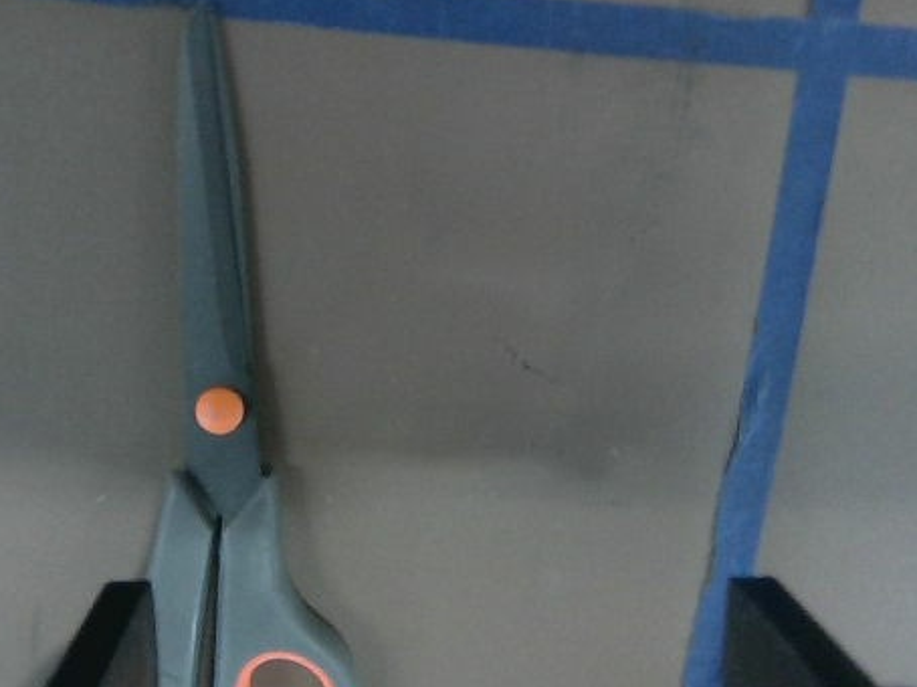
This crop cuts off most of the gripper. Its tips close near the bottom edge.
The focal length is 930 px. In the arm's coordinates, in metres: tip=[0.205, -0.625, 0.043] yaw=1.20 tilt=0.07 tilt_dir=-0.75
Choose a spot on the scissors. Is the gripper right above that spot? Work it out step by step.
Scissors: at (219, 570)
Spot straight below the gripper: (422, 551)
Offset right in the image ≈ -0.045 m
Offset up in the image ≈ 0.000 m
Image right, in the arm's axes = (cos(yaw), sin(yaw)) = (cos(1.20), sin(1.20)) = (0.362, 0.932)
Image up, in the arm's axes = (-sin(yaw), cos(yaw)) = (-0.932, 0.362)
Move = offset right × image right + offset up × image up = -0.045 × (0.362, 0.932) + 0.000 × (-0.932, 0.362) = (-0.016, -0.042) m
New position = tip + move = (0.205, -0.625) + (-0.016, -0.042) = (0.189, -0.667) m
Length of the move = √((-0.016)² + (-0.042)²) = 0.045 m
Lined up (within 0.02 m)? 0.045 ≥ 0.02, so no
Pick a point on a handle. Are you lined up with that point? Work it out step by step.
Handle: at (267, 625)
Spot straight below the gripper: (422, 551)
Offset right in the image ≈ -0.034 m
Offset up in the image ≈ -0.012 m
Image right, in the arm's axes = (cos(yaw), sin(yaw)) = (cos(1.20), sin(1.20)) = (0.362, 0.932)
Image up, in the arm's axes = (-sin(yaw), cos(yaw)) = (-0.932, 0.362)
Move = offset right × image right + offset up × image up = -0.034 × (0.362, 0.932) + (-0.012) × (-0.932, 0.362) = (-0.001, -0.036) m
New position = tip + move = (0.205, -0.625) + (-0.001, -0.036) = (0.204, -0.661) m
Length of the move = √((-0.001)² + (-0.036)²) = 0.036 m
Lined up (within 0.02 m)? 0.036 ≥ 0.02, so no
